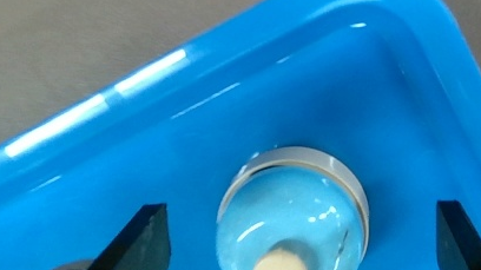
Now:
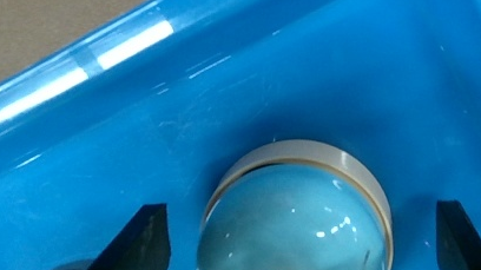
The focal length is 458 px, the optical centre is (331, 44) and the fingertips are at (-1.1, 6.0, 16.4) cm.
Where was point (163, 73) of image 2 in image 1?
[180, 101]
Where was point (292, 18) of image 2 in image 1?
[285, 54]
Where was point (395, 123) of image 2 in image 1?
[366, 129]
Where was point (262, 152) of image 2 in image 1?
[266, 157]
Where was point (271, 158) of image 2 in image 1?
[274, 161]
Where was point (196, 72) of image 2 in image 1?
[207, 98]
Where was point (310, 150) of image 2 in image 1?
[304, 155]
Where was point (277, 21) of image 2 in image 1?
[273, 58]
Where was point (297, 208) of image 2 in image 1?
[294, 200]
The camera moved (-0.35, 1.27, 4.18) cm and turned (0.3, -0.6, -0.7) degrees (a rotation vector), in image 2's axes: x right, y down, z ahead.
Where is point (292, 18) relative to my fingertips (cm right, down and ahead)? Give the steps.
Match in image 1: (285, 54)
Lens distortion: small
With the camera's turn undone = (285, 54) rotated by (-0.3, 0.6, 0.7) degrees = (290, 56)
Shift in y = 56 - 18 = 38 px
Pixels from centre = 56 - 44 = 12 px
Depth = (focal length × move down - pixels from centre × move ahead) / shift = (458 × 1.27 - 12 × 4.18) / 38 = (581.66 - 50.16) / 38 = 531.5 / 38 = 14.0 cm
Right of the camera = (x - centre x) × depth / focal length = (292 - 331) × 14.0 / 458 = -1.2 cm
Down from the camera = (y - centre y) × depth / focal length = (18 - 44) × 14.0 / 458 = -0.8 cm
From the fingertips = (right, down, depth) - fingertips = (-1.2, -0.8, 14.0) - (-1.1, 6.0, 16.4) = (-0.1, -6.8, -2.4) cm
If I closed now, would that point be between the fingertips? no
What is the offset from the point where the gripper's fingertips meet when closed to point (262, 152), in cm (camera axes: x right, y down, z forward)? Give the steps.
Match in image 1: (266, 157)
Lens distortion: small
With the camera's turn undone = (266, 157) rotated by (-0.3, 0.6, 0.7) degrees = (269, 159)
Shift in x = 269 - 262 = 7 px, too small to triangulate
Estimated depth ≈ 15.3 cm
Right of the camera = (x - centre x) × depth / focal length = (262 - 331) × 15.3 / 458 = -2.3 cm
Down from the camera = (y - centre y) × depth / focal length = (152 - 44) × 15.3 / 458 = 3.6 cm
From the fingertips = (right, down, depth) - fingertips = (-2.3, 3.6, 15.3) - (-1.1, 6.0, 16.4) = (-1.2, -2.4, -1.1) cm
If I closed now, would that point be between the fingertips? no
